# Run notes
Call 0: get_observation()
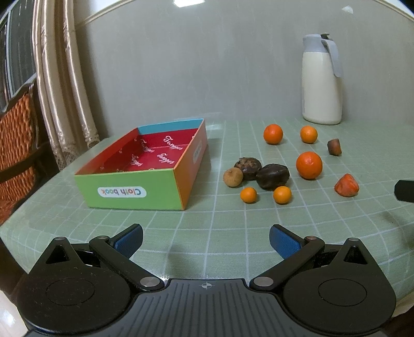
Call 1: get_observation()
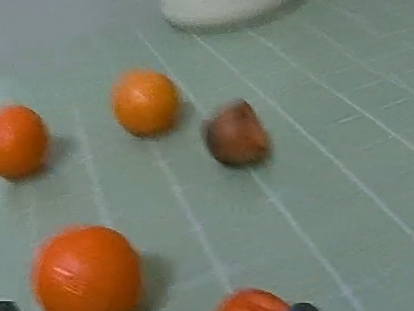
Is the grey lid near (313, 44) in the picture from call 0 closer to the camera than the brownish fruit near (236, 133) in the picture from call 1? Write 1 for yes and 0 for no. 0
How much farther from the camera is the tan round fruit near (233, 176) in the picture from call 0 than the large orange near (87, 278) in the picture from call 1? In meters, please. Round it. 0.06
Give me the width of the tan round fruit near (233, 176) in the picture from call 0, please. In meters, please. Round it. 0.03
